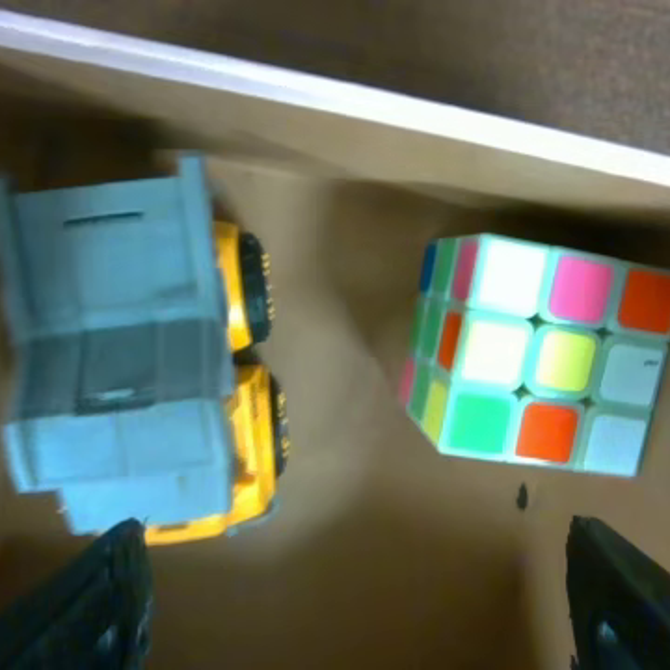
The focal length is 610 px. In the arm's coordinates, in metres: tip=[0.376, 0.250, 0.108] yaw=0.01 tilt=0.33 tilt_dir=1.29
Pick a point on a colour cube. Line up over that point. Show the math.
Colour cube: at (542, 324)
Where the gripper would land: (309, 394)
Error right in the image ≈ 0.056 m
Error up in the image ≈ 0.029 m
Image right, in the arm's axes = (cos(yaw), sin(yaw)) = (cos(0.01), sin(0.01)) = (1.000, 0.010)
Image up, in the arm's axes = (-sin(yaw), cos(yaw)) = (-0.010, 1.000)
Move = error right * image right + error up * image up = 0.056 * (1.000, 0.010) + 0.029 * (-0.010, 1.000) = (0.056, 0.030) m
Target = tip + move = (0.376, 0.250) + (0.056, 0.030) = (0.432, 0.280) m
Distance to move = sqrt(0.056^2 + 0.030^2) = 0.064 m
Lined up to begin with (within 0.02 m)? 0.064 >= 0.02, so no
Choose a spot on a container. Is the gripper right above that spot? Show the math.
Container: at (397, 574)
Where the gripper would land: (309, 394)
Error right in the image ≈ 0.032 m
Error up in the image ≈ -0.068 m
Image right, in the arm's axes = (cos(yaw), sin(yaw)) = (cos(0.01), sin(0.01)) = (1.000, 0.010)
Image up, in the arm's axes = (-sin(yaw), cos(yaw)) = (-0.010, 1.000)
Move = error right * image right + error up * image up = 0.032 * (1.000, 0.010) + (-0.068) * (-0.010, 1.000) = (0.033, -0.068) m
Target = tip + move = (0.376, 0.250) + (0.033, -0.068) = (0.409, 0.182) m
Distance to move = sqrt(0.033^2 + (-0.068)^2) = 0.076 m
Lined up (within 0.02 m)? 0.076 >= 0.02, so no
